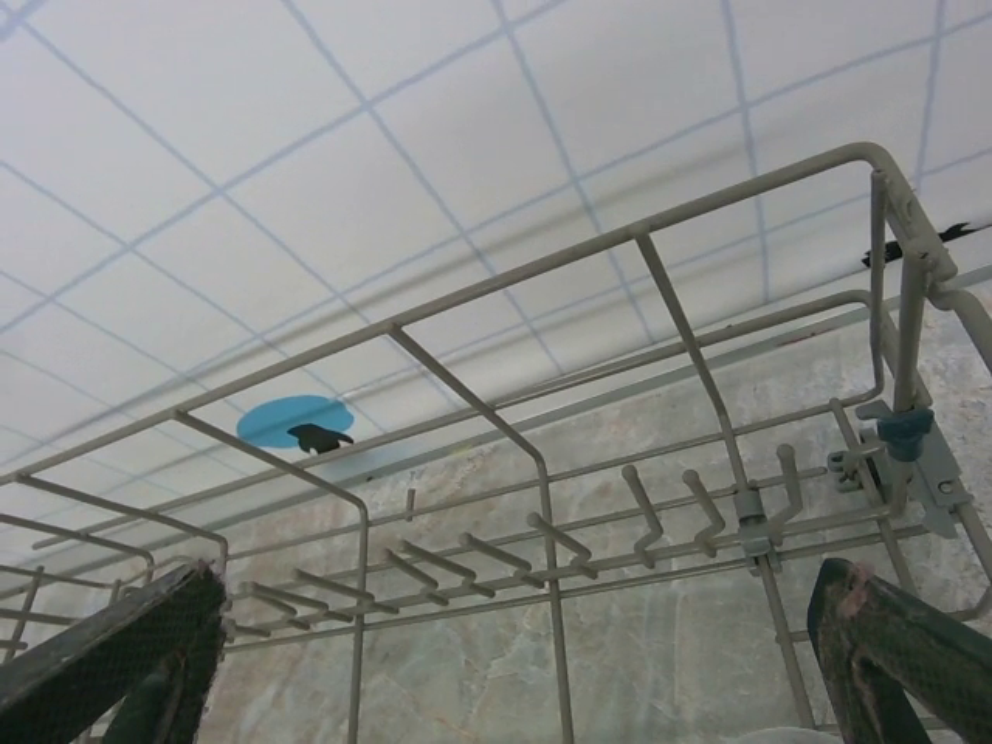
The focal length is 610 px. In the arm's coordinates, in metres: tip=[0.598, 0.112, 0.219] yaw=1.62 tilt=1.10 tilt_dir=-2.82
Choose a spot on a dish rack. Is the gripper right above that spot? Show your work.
Dish rack: at (896, 445)
Spot straight below the gripper: (747, 701)
Error right in the image: about 0.069 m
Error up in the image: about 0.050 m
Image right, in the arm's axes = (cos(yaw), sin(yaw)) = (cos(1.62), sin(1.62)) = (-0.049, 0.999)
Image up, in the arm's axes = (-sin(yaw), cos(yaw)) = (-0.999, -0.049)
Move = error right * image right + error up * image up = 0.069 * (-0.049, 0.999) + 0.050 * (-0.999, -0.049) = (-0.053, 0.066) m
New position = tip + move = (0.598, 0.112) + (-0.053, 0.066) = (0.545, 0.178) m
Length of the move = sqrt((-0.053)^2 + 0.066^2) = 0.085 m
Lined up (within 0.02 m)? 0.085 >= 0.02, so no
